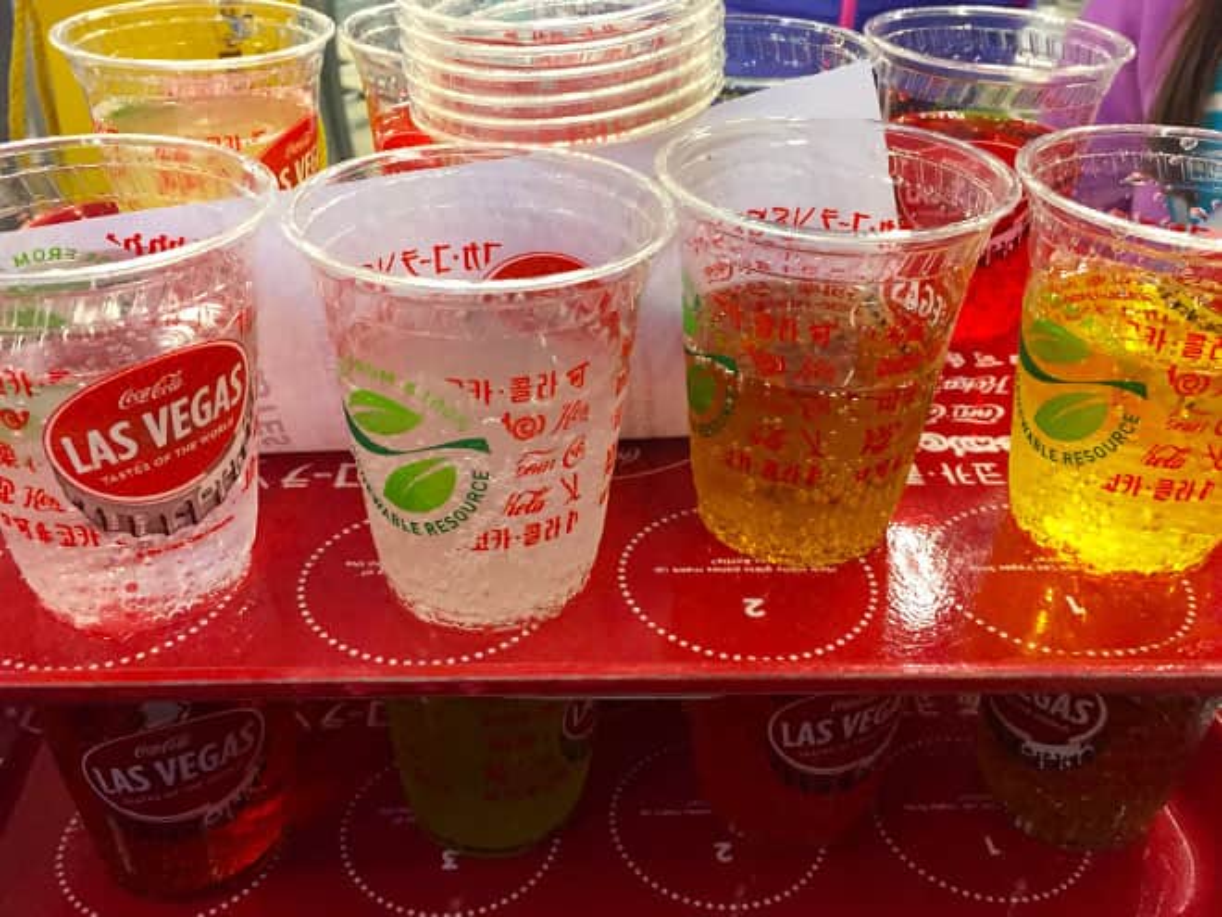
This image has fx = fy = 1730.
- Estimate the distance between the camera and the clear plastic cup at pixel (482, 362). (Unit: cm)
- Approx. 33.7cm
- Bigger in real life: the clear plastic cup at pixel (482, 362) or the plastic cup rim at pixel (474, 284)?
- The clear plastic cup
